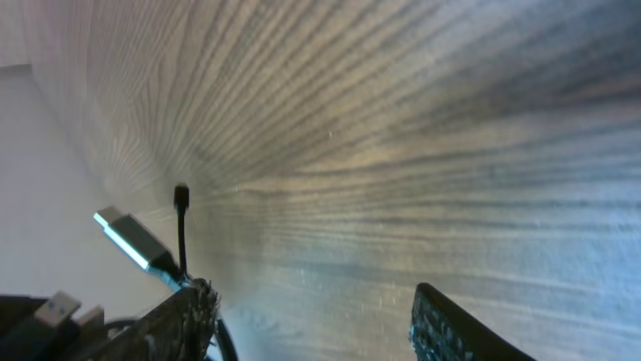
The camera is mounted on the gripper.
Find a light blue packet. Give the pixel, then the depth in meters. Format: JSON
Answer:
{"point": null, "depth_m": null}
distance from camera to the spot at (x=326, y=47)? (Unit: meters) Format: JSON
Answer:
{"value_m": 0.147}
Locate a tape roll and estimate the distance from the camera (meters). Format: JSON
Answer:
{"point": null, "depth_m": null}
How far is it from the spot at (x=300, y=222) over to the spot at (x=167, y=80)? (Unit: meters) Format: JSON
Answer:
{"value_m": 0.166}
